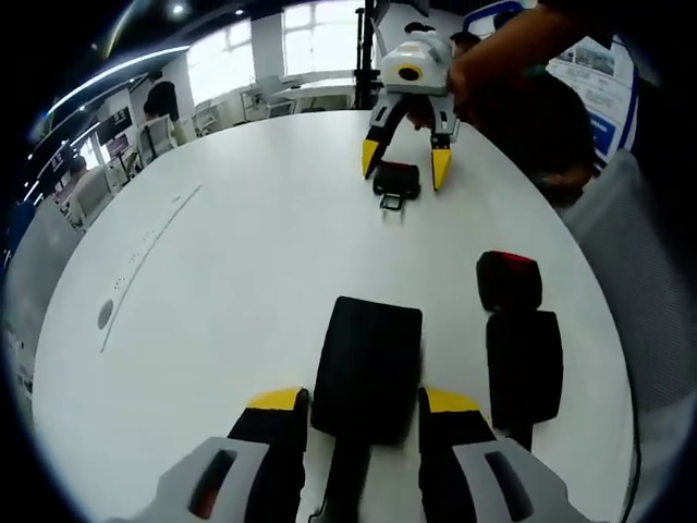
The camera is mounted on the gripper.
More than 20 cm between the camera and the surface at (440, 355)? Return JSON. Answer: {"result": false}
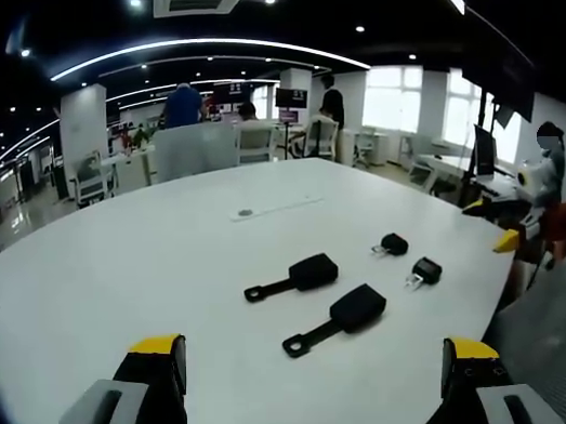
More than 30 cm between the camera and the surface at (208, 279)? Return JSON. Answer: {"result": true}
